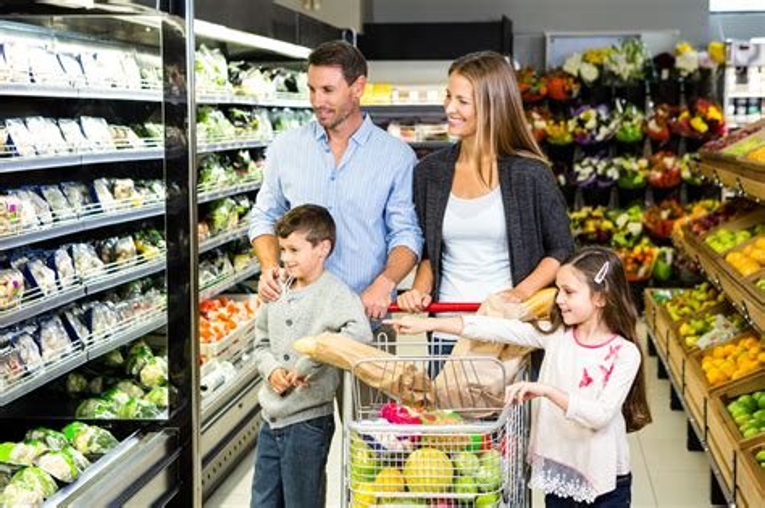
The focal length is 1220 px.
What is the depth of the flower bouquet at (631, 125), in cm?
1030.5
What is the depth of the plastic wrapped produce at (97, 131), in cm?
455.9
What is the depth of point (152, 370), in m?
4.83
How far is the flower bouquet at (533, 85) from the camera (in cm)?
1054.7
